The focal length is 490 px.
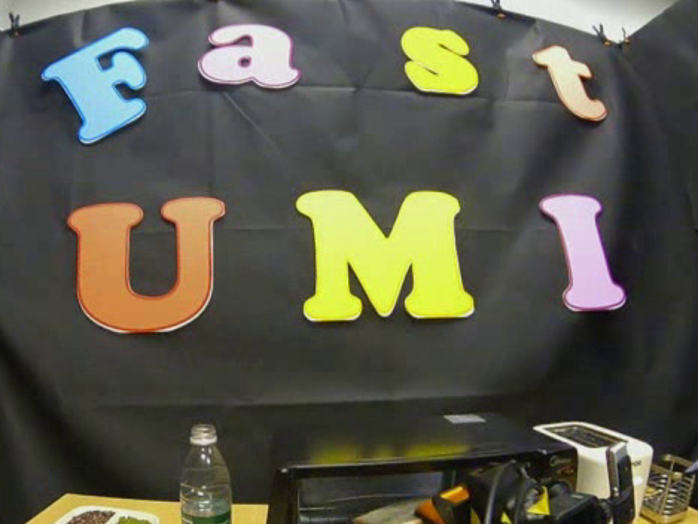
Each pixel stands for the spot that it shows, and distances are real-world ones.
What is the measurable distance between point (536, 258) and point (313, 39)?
0.77m

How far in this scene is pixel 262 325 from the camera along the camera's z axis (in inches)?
34.64

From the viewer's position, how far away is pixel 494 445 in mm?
469

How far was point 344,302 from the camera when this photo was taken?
0.92 meters

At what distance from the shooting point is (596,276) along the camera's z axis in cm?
98.6

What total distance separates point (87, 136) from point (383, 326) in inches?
30.79

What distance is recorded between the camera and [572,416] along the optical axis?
0.90m

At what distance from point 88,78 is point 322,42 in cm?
56.6

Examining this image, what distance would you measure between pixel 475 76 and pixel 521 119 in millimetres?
171

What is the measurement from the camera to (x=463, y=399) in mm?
884

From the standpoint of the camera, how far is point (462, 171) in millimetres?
1029

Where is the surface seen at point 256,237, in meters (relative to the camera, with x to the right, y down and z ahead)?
(-0.178, -0.057, 0.929)

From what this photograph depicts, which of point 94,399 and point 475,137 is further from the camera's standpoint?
point 475,137

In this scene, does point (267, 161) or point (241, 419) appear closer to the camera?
point (241, 419)

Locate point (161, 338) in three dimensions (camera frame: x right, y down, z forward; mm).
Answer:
(-350, 159, 832)

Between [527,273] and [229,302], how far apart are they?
0.62 meters

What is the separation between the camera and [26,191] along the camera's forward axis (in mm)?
836

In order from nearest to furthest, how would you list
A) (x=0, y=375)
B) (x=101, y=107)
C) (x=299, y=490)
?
1. (x=299, y=490)
2. (x=0, y=375)
3. (x=101, y=107)

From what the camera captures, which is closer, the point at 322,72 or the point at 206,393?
the point at 206,393

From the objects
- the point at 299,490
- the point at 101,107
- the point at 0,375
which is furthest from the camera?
the point at 101,107

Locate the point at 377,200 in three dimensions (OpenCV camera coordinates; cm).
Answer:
(6.4, -14.7, 99.5)

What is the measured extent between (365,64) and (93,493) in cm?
125.5

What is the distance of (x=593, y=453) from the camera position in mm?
528
